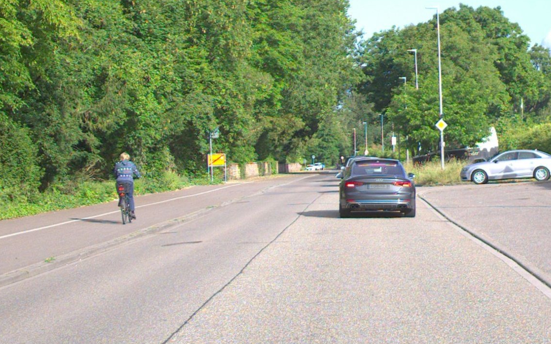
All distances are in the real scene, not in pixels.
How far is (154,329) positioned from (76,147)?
3998cm

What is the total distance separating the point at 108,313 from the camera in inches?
645

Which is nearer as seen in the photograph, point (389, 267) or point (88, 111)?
point (389, 267)

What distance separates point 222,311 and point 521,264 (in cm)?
749

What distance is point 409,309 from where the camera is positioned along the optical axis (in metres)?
15.8

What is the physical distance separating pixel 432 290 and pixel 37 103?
2890 centimetres

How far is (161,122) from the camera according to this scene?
64966 mm

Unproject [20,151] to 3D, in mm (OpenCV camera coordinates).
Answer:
(-7139, -569, 46816)

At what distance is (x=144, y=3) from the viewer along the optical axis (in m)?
66.9

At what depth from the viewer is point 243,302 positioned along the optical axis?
1686 cm

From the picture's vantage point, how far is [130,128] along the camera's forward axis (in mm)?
59390

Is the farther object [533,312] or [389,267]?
[389,267]

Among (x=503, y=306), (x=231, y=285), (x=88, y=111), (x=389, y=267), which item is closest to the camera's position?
(x=503, y=306)

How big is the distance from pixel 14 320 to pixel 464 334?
491 centimetres

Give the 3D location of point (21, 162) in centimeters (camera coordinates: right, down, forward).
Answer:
(-706, -26, 4641)

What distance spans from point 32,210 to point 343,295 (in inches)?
1075

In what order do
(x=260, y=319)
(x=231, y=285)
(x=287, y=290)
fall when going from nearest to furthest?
(x=260, y=319) → (x=287, y=290) → (x=231, y=285)

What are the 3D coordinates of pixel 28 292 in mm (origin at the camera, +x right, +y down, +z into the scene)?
(-2975, 1445, 20126)

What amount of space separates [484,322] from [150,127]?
163ft

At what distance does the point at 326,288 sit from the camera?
18.6 metres

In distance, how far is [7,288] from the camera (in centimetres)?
2119

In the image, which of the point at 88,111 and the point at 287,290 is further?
the point at 88,111

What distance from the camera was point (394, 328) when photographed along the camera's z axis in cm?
1419
